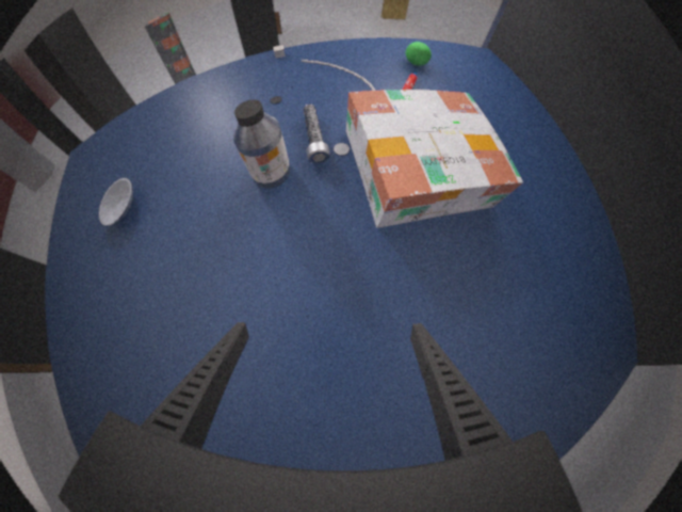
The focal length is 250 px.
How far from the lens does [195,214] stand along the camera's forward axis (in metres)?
0.304

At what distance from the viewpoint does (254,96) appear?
1.209 ft

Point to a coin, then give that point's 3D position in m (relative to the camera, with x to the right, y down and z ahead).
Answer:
(341, 148), at (0.001, -0.155, 0.335)

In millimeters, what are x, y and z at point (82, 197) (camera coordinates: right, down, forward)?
(-561, -126, 312)

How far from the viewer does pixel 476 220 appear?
1.033 feet

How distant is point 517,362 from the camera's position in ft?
0.863

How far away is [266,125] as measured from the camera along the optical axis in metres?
0.227

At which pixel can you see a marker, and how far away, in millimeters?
(410, 81), 370 millimeters

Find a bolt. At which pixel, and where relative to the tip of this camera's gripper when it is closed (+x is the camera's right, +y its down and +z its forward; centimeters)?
[314,137], offset (-2.9, -20.5, 18.5)

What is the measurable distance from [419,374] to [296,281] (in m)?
0.185

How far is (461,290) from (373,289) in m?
0.117

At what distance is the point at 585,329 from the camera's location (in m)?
0.274

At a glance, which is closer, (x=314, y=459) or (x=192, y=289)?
(x=314, y=459)

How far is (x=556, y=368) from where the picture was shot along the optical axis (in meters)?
0.258

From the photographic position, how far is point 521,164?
0.351m

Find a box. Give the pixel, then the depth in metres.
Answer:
(426, 154), 0.248 metres

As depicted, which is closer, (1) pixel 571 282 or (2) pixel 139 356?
(2) pixel 139 356

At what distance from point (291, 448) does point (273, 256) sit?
0.792ft

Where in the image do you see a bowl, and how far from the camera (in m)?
(116, 202), 0.304 m

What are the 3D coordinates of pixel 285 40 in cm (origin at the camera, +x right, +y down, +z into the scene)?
(-48.4, -186.7, 151.9)

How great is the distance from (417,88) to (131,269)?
1.940ft

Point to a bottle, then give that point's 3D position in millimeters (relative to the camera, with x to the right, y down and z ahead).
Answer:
(261, 145), at (-84, -117, 235)
